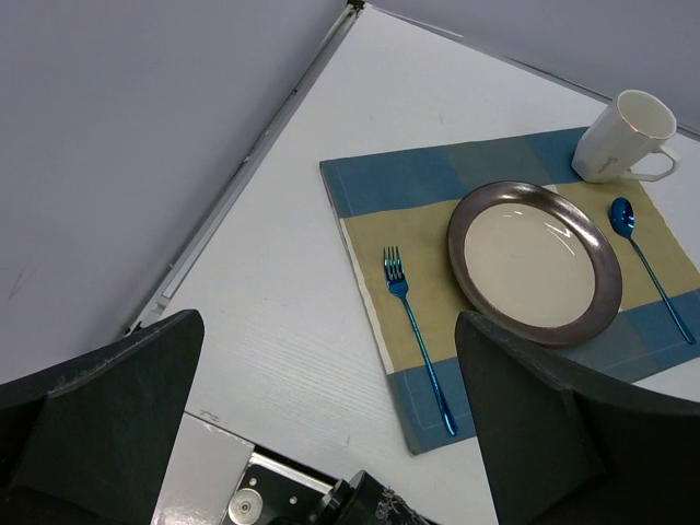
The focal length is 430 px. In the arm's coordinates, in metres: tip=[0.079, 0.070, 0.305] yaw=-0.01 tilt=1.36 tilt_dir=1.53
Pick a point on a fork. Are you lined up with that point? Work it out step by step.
Fork: at (397, 283)
Where the gripper would land if it went straight down: (295, 428)
Error right in the picture ≈ 0.107 m
Error up in the picture ≈ 0.160 m
Picture right, in the arm's axes = (cos(yaw), sin(yaw)) = (cos(-0.01), sin(-0.01)) = (1.000, -0.010)
Picture up, in the arm's axes = (-sin(yaw), cos(yaw)) = (0.010, 1.000)
Move = error right · picture right + error up · picture up = 0.107 · (1.000, -0.010) + 0.160 · (0.010, 1.000) = (0.109, 0.159) m
Target = tip + move = (0.079, 0.070) + (0.109, 0.159) = (0.188, 0.229) m
Distance to move = √(0.109² + 0.159²) = 0.193 m
Lined up (within 0.02 m)? 0.193 ≥ 0.02, so no
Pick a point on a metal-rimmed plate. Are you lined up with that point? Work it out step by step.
Metal-rimmed plate: at (594, 319)
Where the gripper would land if it went straight down: (295, 428)
Error right in the picture ≈ 0.334 m
Error up in the picture ≈ 0.121 m
Picture right, in the arm's axes = (cos(yaw), sin(yaw)) = (cos(-0.01), sin(-0.01)) = (1.000, -0.010)
Picture up, in the arm's axes = (-sin(yaw), cos(yaw)) = (0.010, 1.000)
Move = error right · picture right + error up · picture up = 0.334 · (1.000, -0.010) + 0.121 · (0.010, 1.000) = (0.335, 0.118) m
Target = tip + move = (0.079, 0.070) + (0.335, 0.118) = (0.414, 0.188) m
Distance to move = √(0.335² + 0.118²) = 0.355 m
Lined up (within 0.02 m)? 0.355 ≥ 0.02, so no
